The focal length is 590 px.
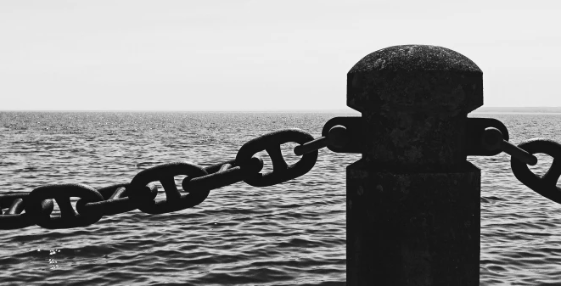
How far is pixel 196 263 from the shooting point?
8.47 meters

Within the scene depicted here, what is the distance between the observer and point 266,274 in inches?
312

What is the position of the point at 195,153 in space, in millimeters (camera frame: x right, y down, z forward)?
(-4743, 567, 33108)

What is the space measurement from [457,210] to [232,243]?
8.35m

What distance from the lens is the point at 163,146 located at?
4016 cm

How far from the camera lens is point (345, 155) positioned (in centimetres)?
3071

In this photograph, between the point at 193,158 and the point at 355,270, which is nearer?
the point at 355,270

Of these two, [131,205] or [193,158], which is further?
[193,158]

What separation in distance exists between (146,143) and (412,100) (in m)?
42.3

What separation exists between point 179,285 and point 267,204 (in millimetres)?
6435

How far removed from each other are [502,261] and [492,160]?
20.5 metres

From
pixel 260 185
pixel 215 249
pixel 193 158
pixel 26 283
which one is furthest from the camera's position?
pixel 193 158

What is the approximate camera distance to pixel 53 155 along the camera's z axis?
3003 centimetres

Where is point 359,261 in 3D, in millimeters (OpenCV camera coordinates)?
(217, 327, 1629)

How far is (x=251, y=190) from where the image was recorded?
16.1 metres

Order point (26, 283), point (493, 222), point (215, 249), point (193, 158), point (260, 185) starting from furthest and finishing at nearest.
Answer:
point (193, 158)
point (493, 222)
point (215, 249)
point (26, 283)
point (260, 185)

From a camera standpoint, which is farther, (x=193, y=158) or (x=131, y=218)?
(x=193, y=158)

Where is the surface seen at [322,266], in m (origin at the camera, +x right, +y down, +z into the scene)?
(0.59, 1.71, 8.19)

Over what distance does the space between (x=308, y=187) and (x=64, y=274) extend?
9.64 metres

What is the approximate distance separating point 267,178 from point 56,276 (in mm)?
6727

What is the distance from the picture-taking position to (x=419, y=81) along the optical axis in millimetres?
1526

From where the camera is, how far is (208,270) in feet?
26.6

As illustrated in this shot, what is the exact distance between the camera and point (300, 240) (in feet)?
32.5
